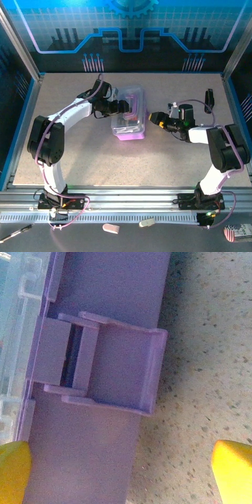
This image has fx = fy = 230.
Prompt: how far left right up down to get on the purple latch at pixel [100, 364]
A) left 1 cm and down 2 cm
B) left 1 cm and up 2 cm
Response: B) left 1 cm and up 2 cm

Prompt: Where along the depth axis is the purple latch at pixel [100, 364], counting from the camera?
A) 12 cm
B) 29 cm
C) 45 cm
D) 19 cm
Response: A) 12 cm

